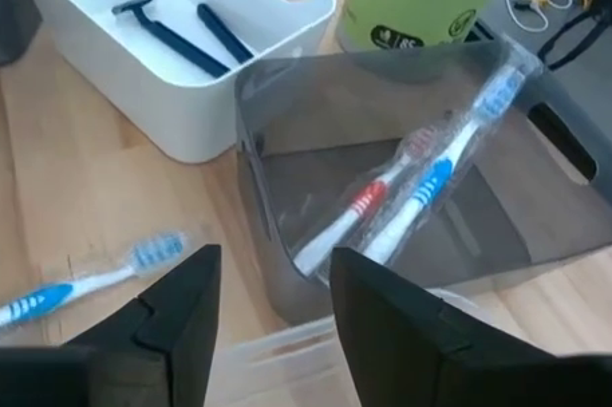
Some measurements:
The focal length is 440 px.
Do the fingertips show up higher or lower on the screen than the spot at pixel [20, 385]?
higher

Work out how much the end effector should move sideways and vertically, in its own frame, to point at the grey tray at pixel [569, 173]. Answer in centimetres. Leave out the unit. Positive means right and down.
+18.6, +2.8

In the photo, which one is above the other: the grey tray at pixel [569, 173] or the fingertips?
the grey tray at pixel [569, 173]

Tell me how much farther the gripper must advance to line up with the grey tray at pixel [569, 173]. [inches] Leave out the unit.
5.9

